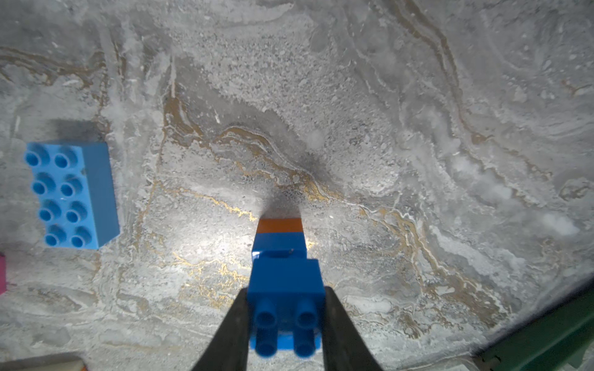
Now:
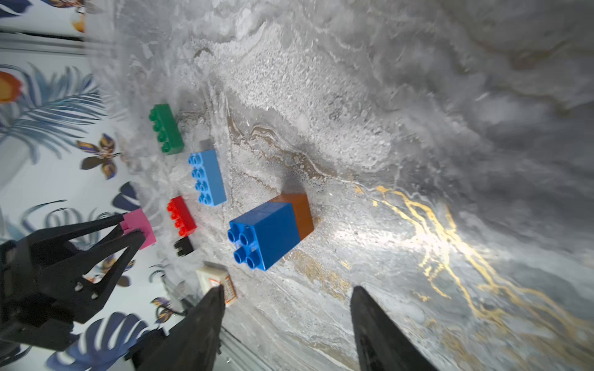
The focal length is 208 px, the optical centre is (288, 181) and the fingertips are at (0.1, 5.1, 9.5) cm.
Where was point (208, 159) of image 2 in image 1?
[93, 161]
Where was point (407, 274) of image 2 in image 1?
[386, 277]
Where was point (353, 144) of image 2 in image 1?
[367, 171]
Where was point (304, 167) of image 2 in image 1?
[305, 188]
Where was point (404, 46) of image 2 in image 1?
[424, 104]
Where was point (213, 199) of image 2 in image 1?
[97, 236]
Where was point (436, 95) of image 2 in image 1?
[435, 146]
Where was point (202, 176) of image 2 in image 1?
[77, 192]
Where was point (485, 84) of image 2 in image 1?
[459, 147]
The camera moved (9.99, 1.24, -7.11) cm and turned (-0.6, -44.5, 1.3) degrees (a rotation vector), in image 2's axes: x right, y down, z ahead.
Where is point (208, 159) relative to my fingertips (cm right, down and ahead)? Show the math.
Match in image 1: (93, 161)
Lens distortion: small
Without the rotation = (93, 161) rotated by (0.6, 44.5, -1.3) degrees = (293, 166)
Shift in x = 293 - 208 = 85 px
Pixels from centre = 293 - 288 = 5 px
Depth = (focal length × move right - pixels from centre × move ahead) / shift = (208 × 9.99 - 5 × (-7.11)) / 85 = (2077.92 - (-35.55)) / 85 = 2113.47 / 85 = 24.9 cm
Right of the camera ≈ -9.5 cm
Down from the camera ≈ -2.4 cm
From the fingertips = (right, down, depth) - fingertips = (-9.5, -2.4, 24.9) - (0.1, 5.1, 9.5) = (-9.6, -7.5, 15.4) cm
Between the fingers? no
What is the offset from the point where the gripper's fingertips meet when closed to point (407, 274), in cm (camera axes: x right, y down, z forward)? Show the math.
Match in image 1: (386, 277)
Lens distortion: small
Without the rotation = (386, 277) rotated by (0.6, 44.5, -1.3) degrees = (856, 417)
Shift in x = 856 - 407 = 449 px
Pixels from centre = 856 - 288 = 568 px
Depth = (focal length × move right - pixels from centre × move ahead) / shift = (208 × 9.99 - 568 × (-7.11)) / 449 = (2077.92 - (-4038.48)) / 449 = 6116.4 / 449 = 13.6 cm
Right of the camera ≈ 7.8 cm
Down from the camera ≈ 5.6 cm
From the fingertips = (right, down, depth) - fingertips = (7.8, 5.6, 13.6) - (0.1, 5.1, 9.5) = (7.7, 0.5, 4.1) cm
Between the fingers? no
